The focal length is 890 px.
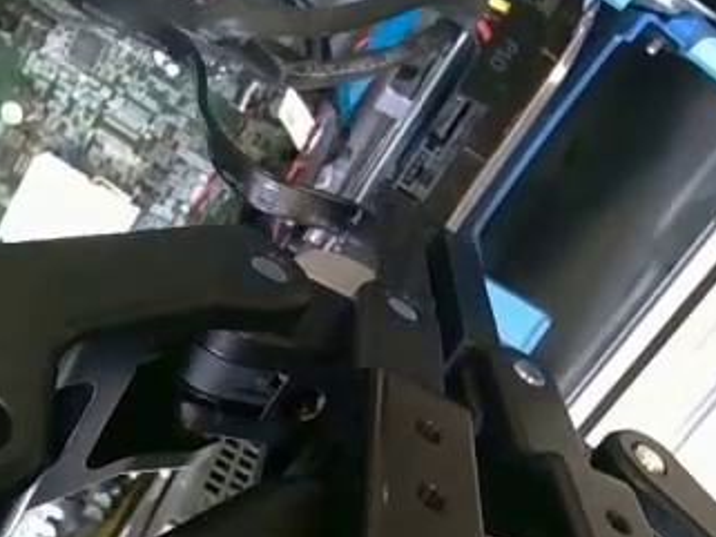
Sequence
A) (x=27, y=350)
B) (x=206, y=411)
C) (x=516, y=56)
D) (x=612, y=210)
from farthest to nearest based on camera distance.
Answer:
(x=612, y=210)
(x=516, y=56)
(x=206, y=411)
(x=27, y=350)

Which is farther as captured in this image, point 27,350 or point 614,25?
point 614,25

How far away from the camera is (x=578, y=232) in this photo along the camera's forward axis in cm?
28.0

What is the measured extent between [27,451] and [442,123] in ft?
0.50

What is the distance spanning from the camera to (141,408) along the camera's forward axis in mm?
106

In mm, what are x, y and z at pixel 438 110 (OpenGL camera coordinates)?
(19, 37, -210)

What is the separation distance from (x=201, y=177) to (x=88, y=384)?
0.26m

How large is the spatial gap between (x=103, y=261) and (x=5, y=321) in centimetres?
1.7

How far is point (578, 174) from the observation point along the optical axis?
31.2cm

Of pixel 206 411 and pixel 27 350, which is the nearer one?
pixel 27 350

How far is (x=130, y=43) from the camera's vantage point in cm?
33.6

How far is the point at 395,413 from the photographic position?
0.09 m

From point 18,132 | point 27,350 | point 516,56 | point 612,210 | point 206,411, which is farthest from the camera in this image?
point 18,132

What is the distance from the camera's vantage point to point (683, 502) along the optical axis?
0.363ft

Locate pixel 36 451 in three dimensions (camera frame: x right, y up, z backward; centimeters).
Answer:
(-2.6, -1.5, -7.2)

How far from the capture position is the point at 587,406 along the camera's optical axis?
210 millimetres

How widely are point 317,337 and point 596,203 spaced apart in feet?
0.62

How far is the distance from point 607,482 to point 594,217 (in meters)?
0.19

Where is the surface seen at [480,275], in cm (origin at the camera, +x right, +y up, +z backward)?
(2.1, -0.1, -15.3)

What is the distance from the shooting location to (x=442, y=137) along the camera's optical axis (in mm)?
209

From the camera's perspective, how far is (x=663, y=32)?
0.705ft

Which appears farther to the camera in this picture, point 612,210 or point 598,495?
point 612,210

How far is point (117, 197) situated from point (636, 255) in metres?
0.21
